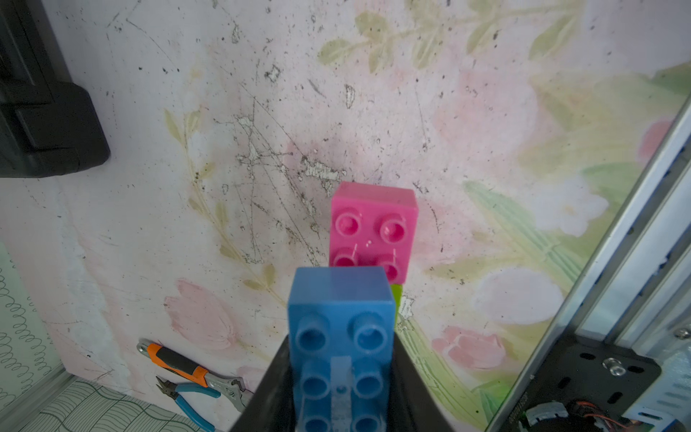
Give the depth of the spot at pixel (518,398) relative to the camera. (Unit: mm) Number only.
251

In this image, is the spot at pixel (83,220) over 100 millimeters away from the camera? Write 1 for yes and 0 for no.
1

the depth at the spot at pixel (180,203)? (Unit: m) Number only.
0.258

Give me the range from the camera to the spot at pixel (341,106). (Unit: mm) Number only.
188

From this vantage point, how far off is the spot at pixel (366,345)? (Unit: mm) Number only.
70

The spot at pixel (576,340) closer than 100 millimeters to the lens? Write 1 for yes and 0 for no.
0

